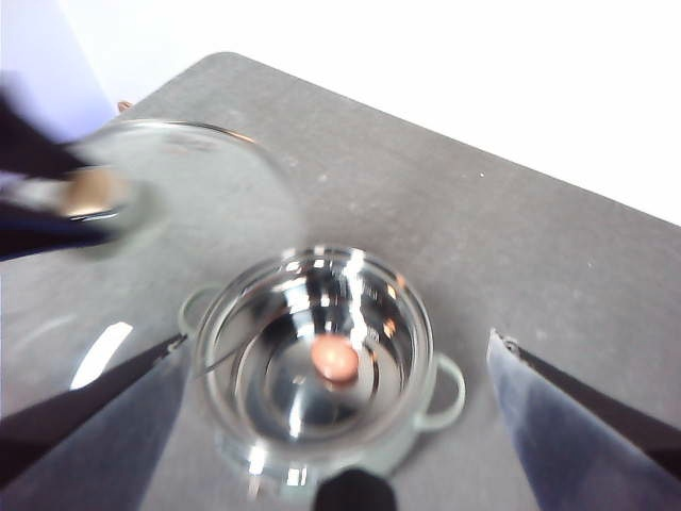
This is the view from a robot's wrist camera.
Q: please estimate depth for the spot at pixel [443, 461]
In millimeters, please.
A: About 524 mm
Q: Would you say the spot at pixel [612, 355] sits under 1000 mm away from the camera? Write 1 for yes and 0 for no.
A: 1
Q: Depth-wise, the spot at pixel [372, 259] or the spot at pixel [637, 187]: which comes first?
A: The spot at pixel [372, 259]
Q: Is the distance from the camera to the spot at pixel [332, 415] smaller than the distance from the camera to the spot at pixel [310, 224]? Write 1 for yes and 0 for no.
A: 1
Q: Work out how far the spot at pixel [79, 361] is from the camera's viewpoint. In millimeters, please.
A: About 615 mm
